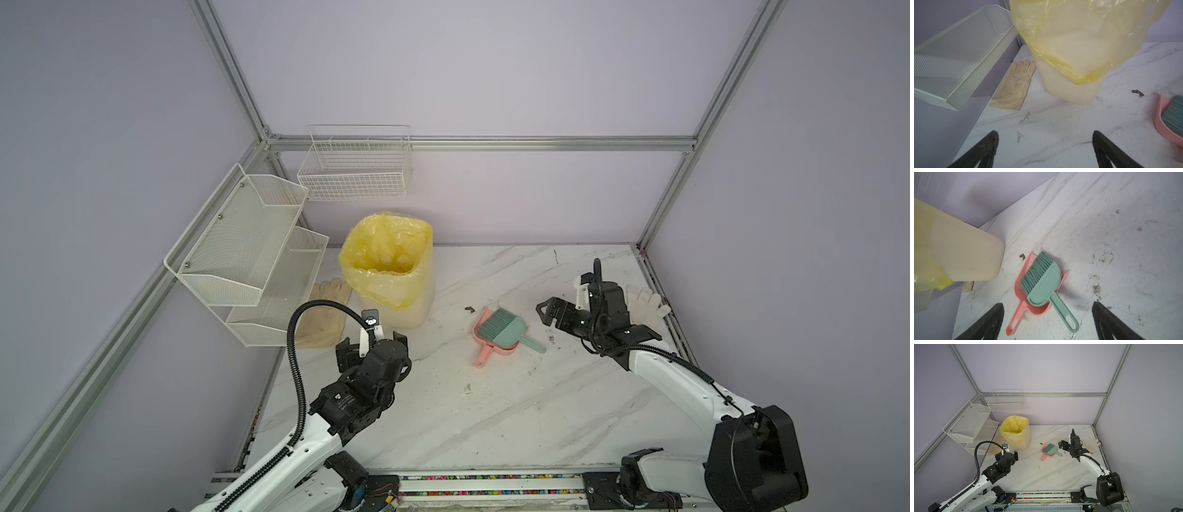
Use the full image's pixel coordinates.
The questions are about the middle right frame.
How much more forward travel do the fingers need to be level with the pink plastic dustpan @ 1018,282? 17.2 centimeters
Where is the pink plastic dustpan @ 1018,282 left-right relative to the gripper fingers, and how far? left 8.8 centimeters
Tool tip moves 7.4 centimeters along its heading. Still short of the teal bristle brush @ 1045,282 afterwards? Reply YES or NO. YES
